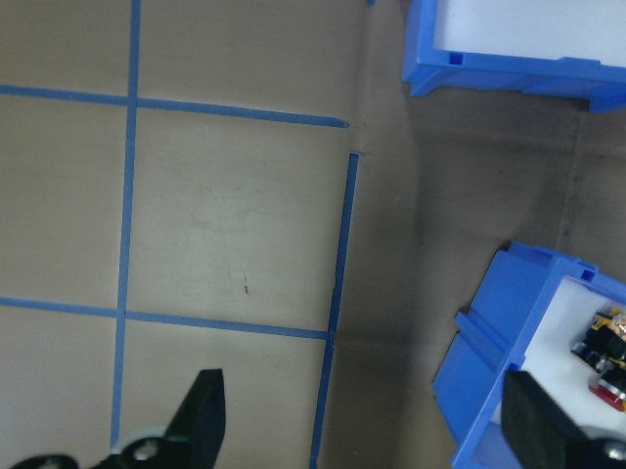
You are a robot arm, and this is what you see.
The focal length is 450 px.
The button box seen at x=480, y=382 lies at roughly 0.415 m from the camera.
By my estimate, pixel x=591, y=401 is 0.498 m from the camera.
Between pixel x=382, y=179 and pixel x=515, y=413, the greater distance from the camera belongs to pixel x=382, y=179.
In this image, the depth of pixel x=440, y=37 is roughly 0.469 m.
Pixel x=22, y=192 appears at a camera distance of 0.498 m.
The camera is separated from pixel x=575, y=367 by 0.493 m.
